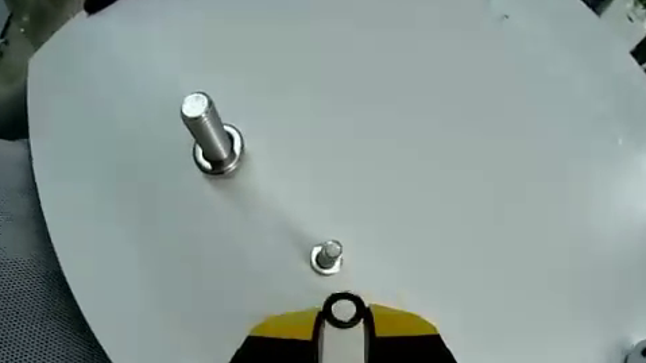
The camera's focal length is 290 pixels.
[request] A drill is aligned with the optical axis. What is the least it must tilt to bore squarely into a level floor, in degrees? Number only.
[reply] 21
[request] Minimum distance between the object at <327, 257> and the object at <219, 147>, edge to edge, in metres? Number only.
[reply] 0.074
